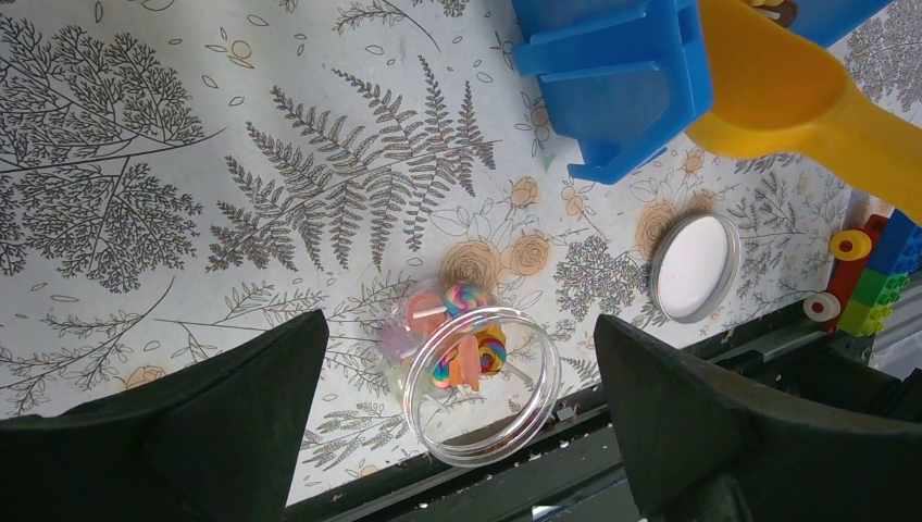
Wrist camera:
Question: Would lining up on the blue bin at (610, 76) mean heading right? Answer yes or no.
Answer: Yes.

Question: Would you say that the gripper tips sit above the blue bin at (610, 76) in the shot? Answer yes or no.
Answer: No.

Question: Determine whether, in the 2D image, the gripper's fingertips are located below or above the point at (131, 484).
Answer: Above.

